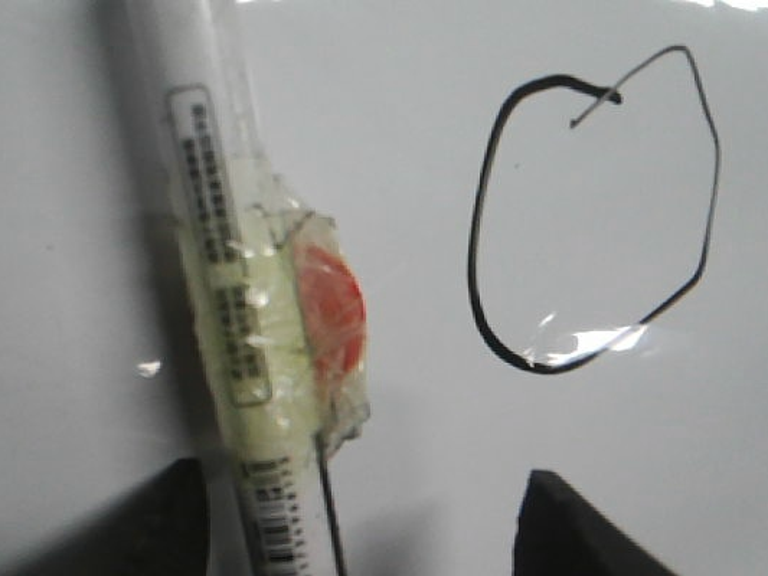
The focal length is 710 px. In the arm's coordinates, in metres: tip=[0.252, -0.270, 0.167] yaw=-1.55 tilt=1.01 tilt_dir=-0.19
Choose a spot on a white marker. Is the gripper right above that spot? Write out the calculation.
White marker: pixel (262, 389)
Going straight down, the gripper lands at: (347, 531)
Offset right in the image ≈ -0.021 m
Offset up in the image ≈ 0.012 m
Image right, in the arm's axes = (cos(yaw), sin(yaw)) = (cos(-1.55), sin(-1.55)) = (0.021, -1.000)
Image up, in the arm's axes = (-sin(yaw), cos(yaw)) = (1.000, 0.021)
Move = offset right × image right + offset up × image up = -0.021 × (0.021, -1.000) + 0.012 × (1.000, 0.021) = (0.012, 0.021) m
Goal = tip + move = (0.252, -0.270) + (0.012, 0.021) = (0.264, -0.249) m
Length of the move = √(0.012² + 0.021²) = 0.024 m
Lined up (within 0.02 m)? 0.024 ≥ 0.02, so no
